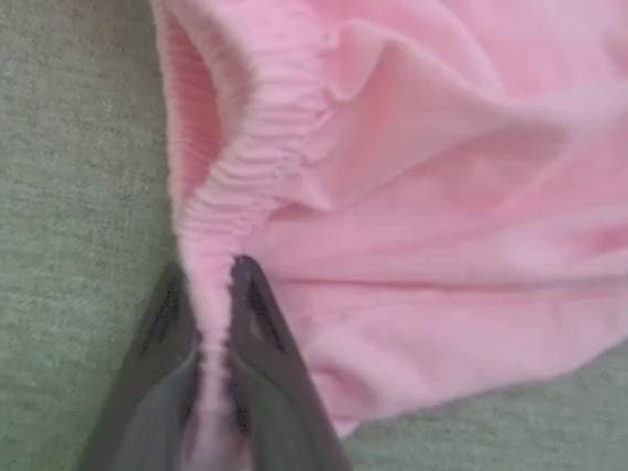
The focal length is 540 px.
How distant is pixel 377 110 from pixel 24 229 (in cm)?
6.9

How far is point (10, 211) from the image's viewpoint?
0.282 ft

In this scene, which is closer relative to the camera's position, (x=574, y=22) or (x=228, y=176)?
(x=228, y=176)

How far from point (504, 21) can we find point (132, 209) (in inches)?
3.62

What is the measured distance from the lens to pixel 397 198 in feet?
0.379

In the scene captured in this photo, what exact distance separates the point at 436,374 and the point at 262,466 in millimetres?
51

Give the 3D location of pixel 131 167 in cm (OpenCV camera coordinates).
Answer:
(-3.5, -1.3, 9.9)

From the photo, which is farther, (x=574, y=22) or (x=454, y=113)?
(x=574, y=22)

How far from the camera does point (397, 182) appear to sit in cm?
11.4

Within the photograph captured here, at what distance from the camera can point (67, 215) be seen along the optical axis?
0.090m

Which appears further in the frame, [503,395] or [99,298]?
[503,395]

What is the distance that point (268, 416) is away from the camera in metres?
0.072

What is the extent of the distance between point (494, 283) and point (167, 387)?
7.4 cm

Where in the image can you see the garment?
[481, 144]

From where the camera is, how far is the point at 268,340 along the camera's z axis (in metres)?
0.087

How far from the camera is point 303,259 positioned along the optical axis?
107mm

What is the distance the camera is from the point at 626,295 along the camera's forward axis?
139mm

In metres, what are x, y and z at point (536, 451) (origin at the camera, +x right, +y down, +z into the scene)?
(0.043, 0.042, 0.116)
